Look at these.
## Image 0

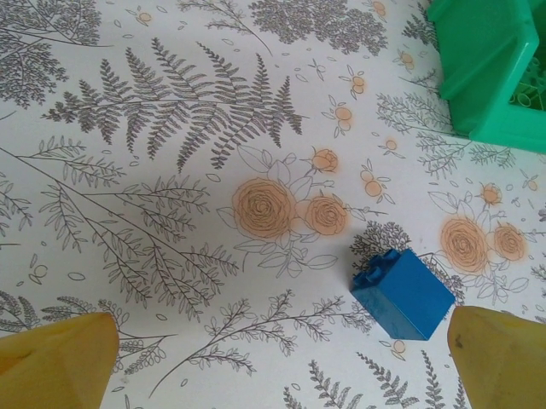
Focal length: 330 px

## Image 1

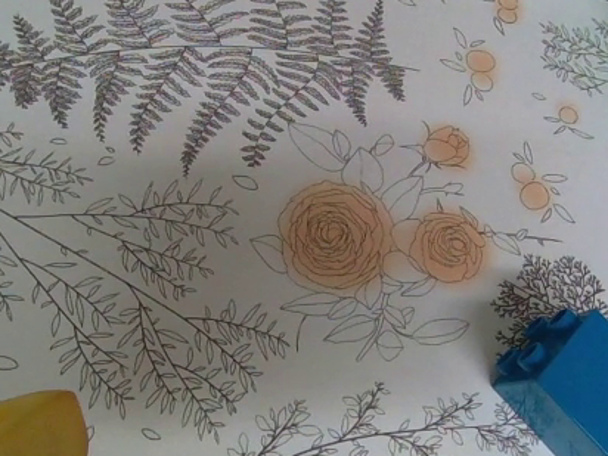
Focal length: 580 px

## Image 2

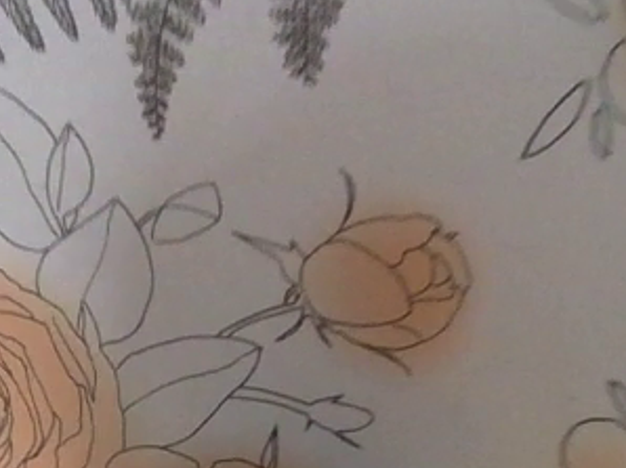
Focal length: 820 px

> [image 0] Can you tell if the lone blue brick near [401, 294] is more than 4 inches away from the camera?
Yes
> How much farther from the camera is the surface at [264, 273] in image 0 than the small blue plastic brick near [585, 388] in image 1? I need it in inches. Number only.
1.2
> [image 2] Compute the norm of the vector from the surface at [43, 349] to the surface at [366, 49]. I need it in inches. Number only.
2.2
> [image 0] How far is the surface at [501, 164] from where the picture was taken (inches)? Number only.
10.7
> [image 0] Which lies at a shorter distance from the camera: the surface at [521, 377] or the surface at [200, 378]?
surface at [521, 377]
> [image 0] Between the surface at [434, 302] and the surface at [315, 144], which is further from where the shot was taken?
surface at [315, 144]
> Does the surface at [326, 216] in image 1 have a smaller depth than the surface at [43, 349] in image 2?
No
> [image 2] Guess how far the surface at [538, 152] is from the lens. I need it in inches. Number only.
3.7
